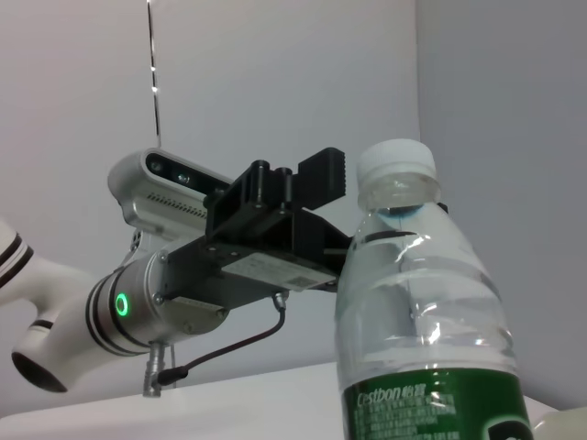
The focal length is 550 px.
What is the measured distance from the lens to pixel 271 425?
1.990 feet

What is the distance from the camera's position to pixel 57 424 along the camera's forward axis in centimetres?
63.0

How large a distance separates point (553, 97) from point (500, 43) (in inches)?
4.50

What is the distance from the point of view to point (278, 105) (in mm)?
775

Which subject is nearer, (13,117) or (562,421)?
(562,421)

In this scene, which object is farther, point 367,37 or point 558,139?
point 367,37

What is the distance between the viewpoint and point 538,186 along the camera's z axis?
642mm

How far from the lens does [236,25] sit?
0.747 meters

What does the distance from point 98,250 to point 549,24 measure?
0.594m

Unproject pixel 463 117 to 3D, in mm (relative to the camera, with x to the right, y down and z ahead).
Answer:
(223, -141, 761)

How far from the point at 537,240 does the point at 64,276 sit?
508 millimetres

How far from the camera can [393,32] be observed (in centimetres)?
82.5

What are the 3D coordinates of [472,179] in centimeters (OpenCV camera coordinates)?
(23.4, -5.7, 75.4)

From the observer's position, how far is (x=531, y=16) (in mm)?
636

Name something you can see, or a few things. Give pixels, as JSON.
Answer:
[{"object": "bottle", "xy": [418, 311]}]

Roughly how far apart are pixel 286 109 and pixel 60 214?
0.326m

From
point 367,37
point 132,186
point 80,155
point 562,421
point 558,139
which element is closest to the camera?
point 132,186

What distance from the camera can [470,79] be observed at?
2.434 feet
